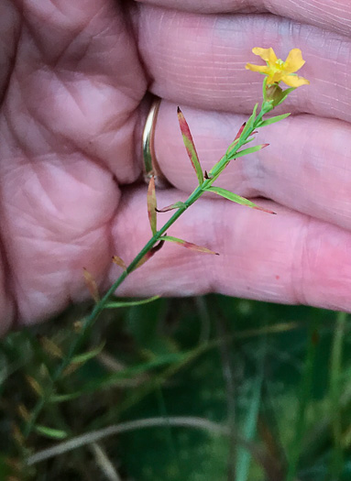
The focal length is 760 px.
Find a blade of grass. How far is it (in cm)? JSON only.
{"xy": [336, 395], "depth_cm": 22.8}
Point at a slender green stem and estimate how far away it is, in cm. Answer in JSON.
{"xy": [136, 263], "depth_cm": 16.3}
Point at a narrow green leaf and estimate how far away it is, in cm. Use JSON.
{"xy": [190, 146], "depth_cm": 15.2}
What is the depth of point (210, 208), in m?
0.222
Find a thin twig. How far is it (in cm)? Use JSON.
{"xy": [137, 425], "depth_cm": 22.8}
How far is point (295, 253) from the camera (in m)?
0.212
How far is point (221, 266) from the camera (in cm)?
22.4
